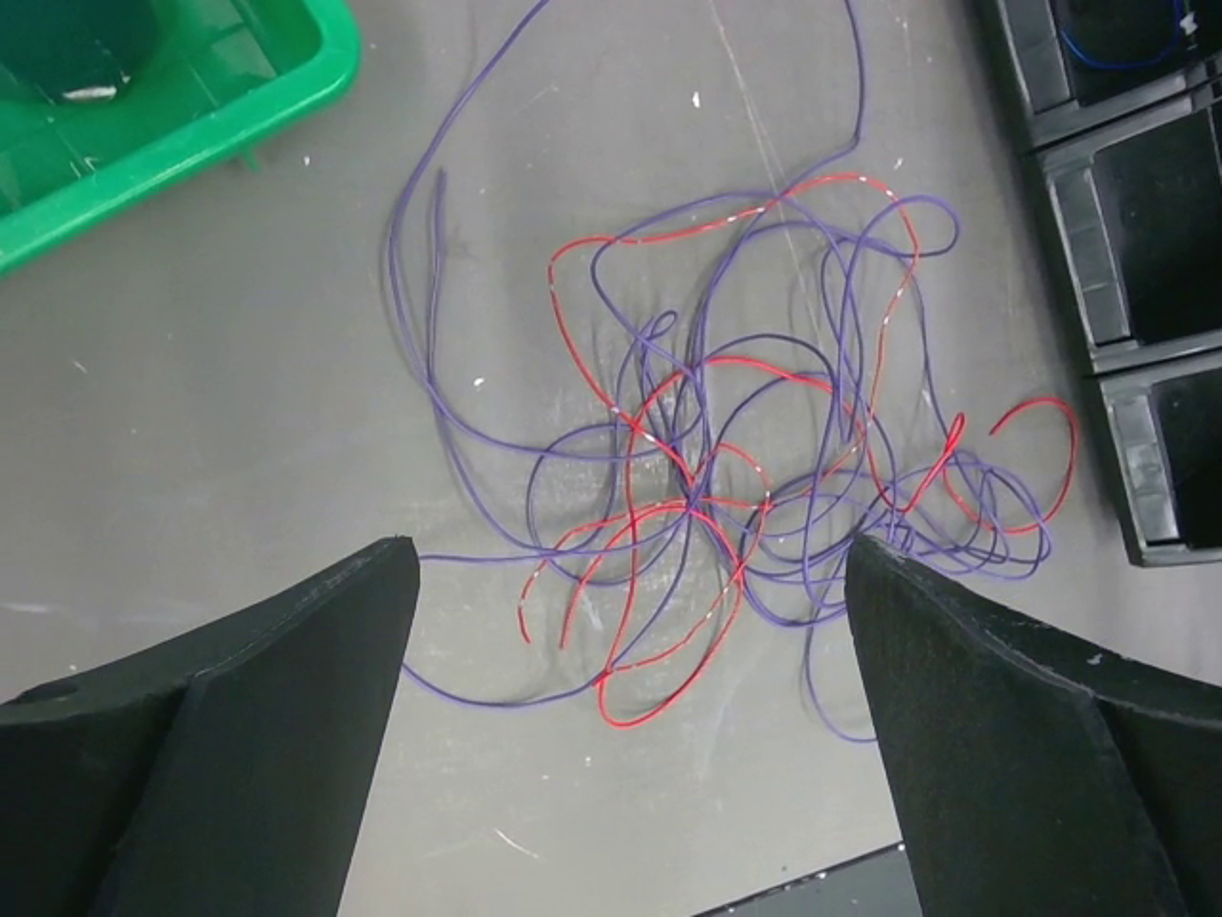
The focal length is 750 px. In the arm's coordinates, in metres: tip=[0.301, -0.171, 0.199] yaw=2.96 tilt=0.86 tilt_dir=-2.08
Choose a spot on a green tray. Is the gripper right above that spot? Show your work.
Green tray: pixel (239, 67)
Spot straight below the gripper: (480, 478)
Error right in the picture ≈ -0.088 m
Error up in the picture ≈ 0.155 m
Picture right, in the arm's axes = (cos(yaw), sin(yaw)) = (cos(2.96), sin(2.96)) = (-0.984, 0.181)
Picture up, in the arm's axes = (-sin(yaw), cos(yaw)) = (-0.181, -0.984)
Move = error right * picture right + error up * picture up = -0.088 * (-0.984, 0.181) + 0.155 * (-0.181, -0.984) = (0.059, -0.168) m
Target = tip + move = (0.301, -0.171) + (0.059, -0.168) = (0.360, -0.339) m
Length of the move = sqrt(0.059^2 + (-0.168)^2) = 0.178 m
Lined up (within 0.02 m)? 0.178 >= 0.02, so no
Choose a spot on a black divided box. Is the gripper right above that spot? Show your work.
Black divided box: pixel (1138, 323)
Spot straight below the gripper: (480, 478)
Error right in the picture ≈ 0.353 m
Error up in the picture ≈ 0.076 m
Picture right, in the arm's axes = (cos(yaw), sin(yaw)) = (cos(2.96), sin(2.96)) = (-0.984, 0.181)
Picture up, in the arm's axes = (-sin(yaw), cos(yaw)) = (-0.181, -0.984)
Move = error right * picture right + error up * picture up = 0.353 * (-0.984, 0.181) + 0.076 * (-0.181, -0.984) = (-0.361, -0.011) m
Target = tip + move = (0.301, -0.171) + (-0.361, -0.011) = (-0.060, -0.182) m
Length of the move = sqrt((-0.361)^2 + (-0.011)^2) = 0.361 m
Lined up (within 0.02 m)? 0.361 >= 0.02, so no
